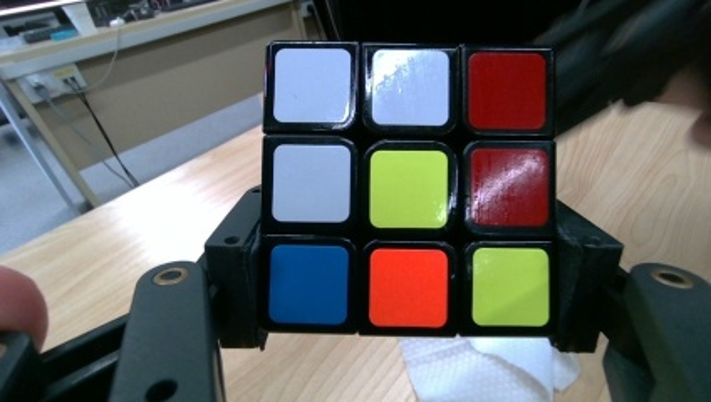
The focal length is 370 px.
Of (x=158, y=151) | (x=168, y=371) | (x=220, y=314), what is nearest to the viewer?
(x=168, y=371)

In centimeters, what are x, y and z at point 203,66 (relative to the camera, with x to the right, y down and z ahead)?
(-62.7, -56.0, 150.2)

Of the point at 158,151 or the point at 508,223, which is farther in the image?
the point at 158,151

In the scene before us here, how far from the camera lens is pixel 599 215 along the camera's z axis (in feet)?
0.92

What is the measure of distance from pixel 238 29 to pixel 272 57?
1723mm

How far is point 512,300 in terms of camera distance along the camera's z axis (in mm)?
78

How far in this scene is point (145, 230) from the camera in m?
0.36

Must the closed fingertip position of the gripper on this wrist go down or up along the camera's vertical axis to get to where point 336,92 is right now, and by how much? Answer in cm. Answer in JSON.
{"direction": "up", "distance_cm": 2.5}

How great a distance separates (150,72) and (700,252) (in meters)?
1.59

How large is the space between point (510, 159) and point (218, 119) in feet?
7.98

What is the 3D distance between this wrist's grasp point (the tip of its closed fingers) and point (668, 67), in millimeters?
99

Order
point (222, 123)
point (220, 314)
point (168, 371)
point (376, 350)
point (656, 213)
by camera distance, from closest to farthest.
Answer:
point (168, 371), point (220, 314), point (376, 350), point (656, 213), point (222, 123)

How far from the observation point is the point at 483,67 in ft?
0.25

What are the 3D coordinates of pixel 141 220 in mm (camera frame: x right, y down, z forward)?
(-223, 20, 379)

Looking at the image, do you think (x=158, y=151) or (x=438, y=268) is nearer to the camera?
(x=438, y=268)

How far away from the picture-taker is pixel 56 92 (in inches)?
46.52

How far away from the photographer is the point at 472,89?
0.07 m

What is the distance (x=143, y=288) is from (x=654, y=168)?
1.293ft

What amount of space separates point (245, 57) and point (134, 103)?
516mm

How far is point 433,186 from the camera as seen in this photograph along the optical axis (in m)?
0.08

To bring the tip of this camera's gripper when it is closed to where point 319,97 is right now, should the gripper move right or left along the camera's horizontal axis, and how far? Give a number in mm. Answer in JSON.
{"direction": "left", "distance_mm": 17}

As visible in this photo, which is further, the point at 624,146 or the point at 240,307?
the point at 624,146

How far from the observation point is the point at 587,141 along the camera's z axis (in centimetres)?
36.8

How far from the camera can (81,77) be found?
1216 mm

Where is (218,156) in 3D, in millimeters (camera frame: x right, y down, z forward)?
(-178, -58, 476)

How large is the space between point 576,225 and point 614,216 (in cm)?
24.6

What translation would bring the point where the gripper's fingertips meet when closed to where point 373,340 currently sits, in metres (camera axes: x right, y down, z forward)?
(0.001, 0.085, 0.113)
